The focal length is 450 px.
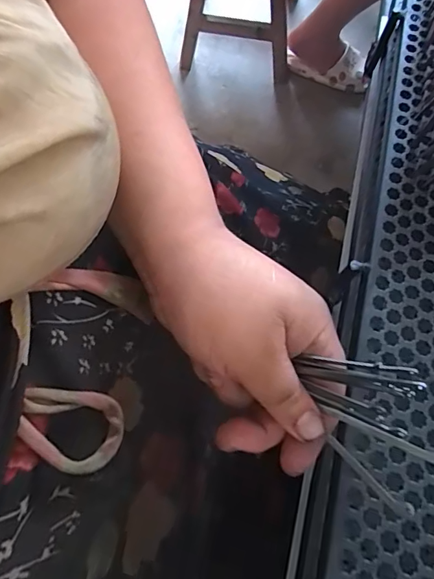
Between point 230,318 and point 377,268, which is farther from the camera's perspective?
point 377,268

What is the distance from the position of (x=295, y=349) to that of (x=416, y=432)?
78 millimetres

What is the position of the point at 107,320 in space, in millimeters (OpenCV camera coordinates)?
(-57, 12, 249)

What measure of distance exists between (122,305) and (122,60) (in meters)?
0.139

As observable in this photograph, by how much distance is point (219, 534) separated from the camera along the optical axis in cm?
35.7

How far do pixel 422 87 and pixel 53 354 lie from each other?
29.5cm

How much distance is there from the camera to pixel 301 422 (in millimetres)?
241

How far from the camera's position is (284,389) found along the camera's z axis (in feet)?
0.755

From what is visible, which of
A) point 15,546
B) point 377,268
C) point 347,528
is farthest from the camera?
point 377,268

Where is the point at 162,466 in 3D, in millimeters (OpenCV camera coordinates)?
(-29, 91, 281)

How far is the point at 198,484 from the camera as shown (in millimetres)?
317

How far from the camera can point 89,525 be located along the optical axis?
9.45 inches

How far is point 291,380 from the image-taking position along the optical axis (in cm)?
23.2

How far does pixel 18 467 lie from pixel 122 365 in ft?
0.210

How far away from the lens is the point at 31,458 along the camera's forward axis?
0.216m

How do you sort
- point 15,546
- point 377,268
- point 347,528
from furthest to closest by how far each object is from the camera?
point 377,268 > point 347,528 > point 15,546

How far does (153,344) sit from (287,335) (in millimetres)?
80

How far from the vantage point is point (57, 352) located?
8.91 inches

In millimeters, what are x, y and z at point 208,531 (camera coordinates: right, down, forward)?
(-4, 149, 342)

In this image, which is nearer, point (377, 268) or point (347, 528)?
point (347, 528)

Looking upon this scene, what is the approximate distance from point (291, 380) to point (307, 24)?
91.9 cm

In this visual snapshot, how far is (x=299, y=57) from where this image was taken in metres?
0.949
